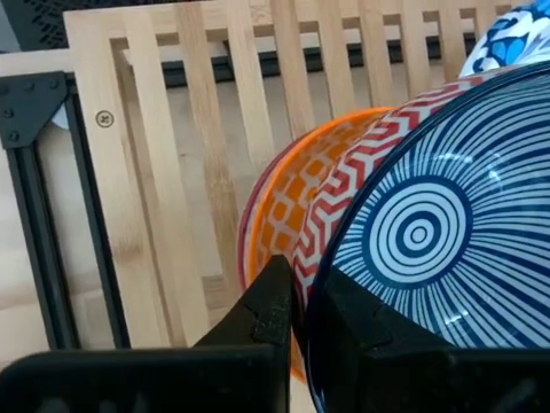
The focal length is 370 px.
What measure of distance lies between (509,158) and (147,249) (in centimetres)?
17.8

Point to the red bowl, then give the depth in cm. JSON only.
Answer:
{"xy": [355, 178], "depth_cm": 8.7}

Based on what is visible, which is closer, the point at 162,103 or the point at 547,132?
the point at 547,132

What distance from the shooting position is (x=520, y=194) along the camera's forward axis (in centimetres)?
13.3

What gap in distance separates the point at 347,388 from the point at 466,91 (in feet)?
0.233

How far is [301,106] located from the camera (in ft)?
0.736

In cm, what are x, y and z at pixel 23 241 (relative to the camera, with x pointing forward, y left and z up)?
(33.9, 23.7, -3.3)

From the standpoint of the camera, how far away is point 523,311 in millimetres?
138

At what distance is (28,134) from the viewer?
0.321 metres

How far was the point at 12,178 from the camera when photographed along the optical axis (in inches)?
12.99

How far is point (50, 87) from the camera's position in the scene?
0.319 meters

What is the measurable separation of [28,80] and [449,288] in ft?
1.174

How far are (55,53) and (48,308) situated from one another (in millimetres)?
235

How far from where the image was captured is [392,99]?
0.758 ft

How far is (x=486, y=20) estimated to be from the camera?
24.5 centimetres

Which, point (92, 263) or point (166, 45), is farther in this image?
point (92, 263)

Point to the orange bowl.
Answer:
(290, 201)

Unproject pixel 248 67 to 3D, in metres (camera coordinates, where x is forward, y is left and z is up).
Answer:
(0.218, 0.016, 0.082)

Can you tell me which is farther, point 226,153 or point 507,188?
point 226,153
